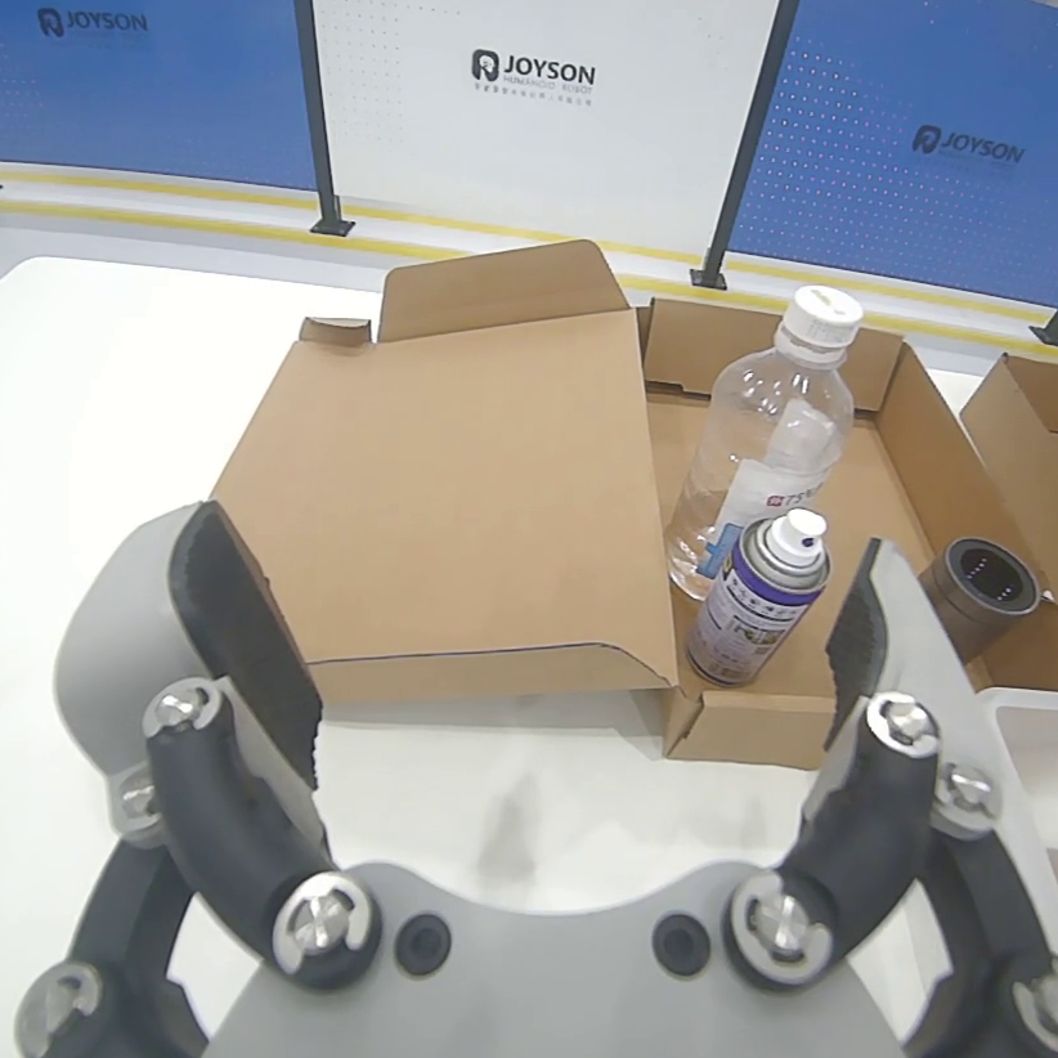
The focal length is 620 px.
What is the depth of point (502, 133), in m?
2.08
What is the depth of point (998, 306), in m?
2.38
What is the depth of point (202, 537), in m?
0.10
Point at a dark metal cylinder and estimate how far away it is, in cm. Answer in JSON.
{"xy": [978, 588], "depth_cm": 32.4}
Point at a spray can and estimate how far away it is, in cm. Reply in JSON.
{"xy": [772, 579], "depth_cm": 26.7}
